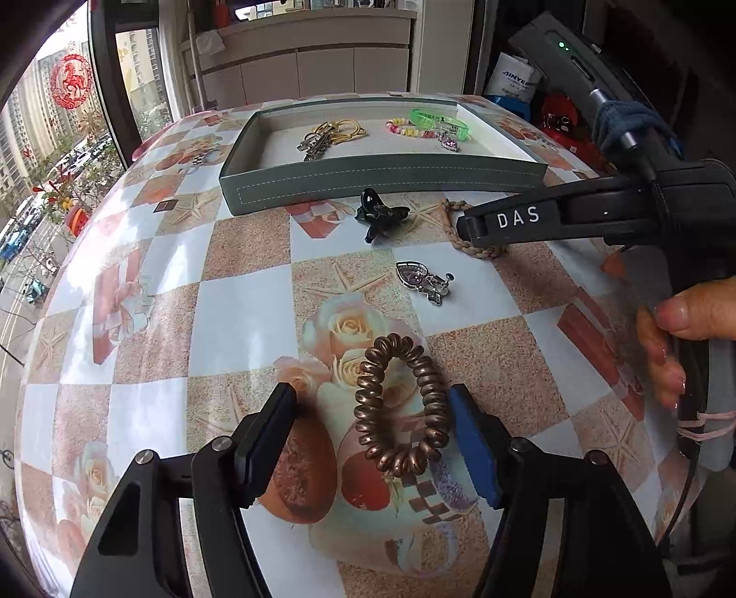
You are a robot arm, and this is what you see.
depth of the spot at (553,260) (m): 0.181
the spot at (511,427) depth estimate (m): 0.116
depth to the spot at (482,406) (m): 0.123
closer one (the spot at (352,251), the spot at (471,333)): spot at (471,333)
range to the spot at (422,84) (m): 1.085
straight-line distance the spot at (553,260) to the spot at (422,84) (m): 1.458
